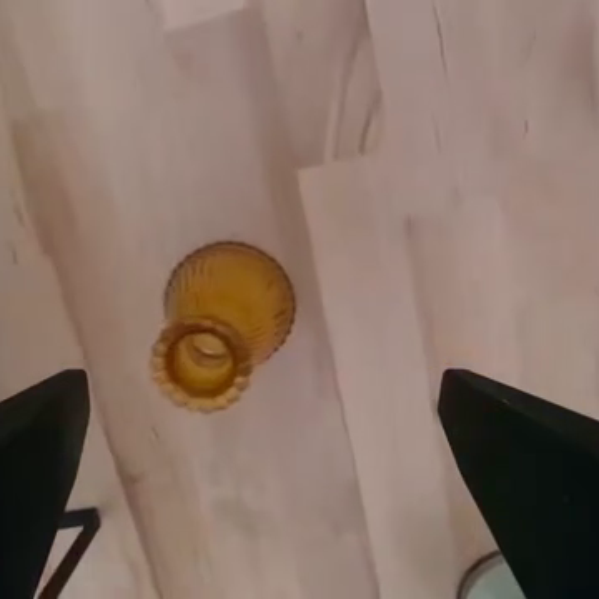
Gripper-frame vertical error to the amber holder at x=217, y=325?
down by 2.1 centimetres
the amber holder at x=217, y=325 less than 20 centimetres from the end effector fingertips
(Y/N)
Y
